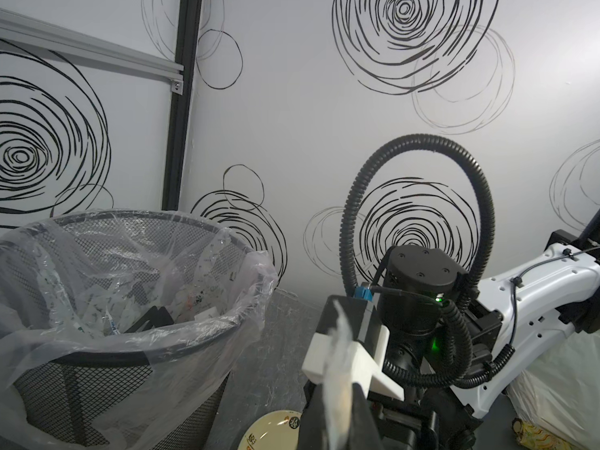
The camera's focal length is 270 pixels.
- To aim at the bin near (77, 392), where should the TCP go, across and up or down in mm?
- left: 197 millimeters; down: 102 millimeters
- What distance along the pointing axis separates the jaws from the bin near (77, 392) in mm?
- 72 millimeters
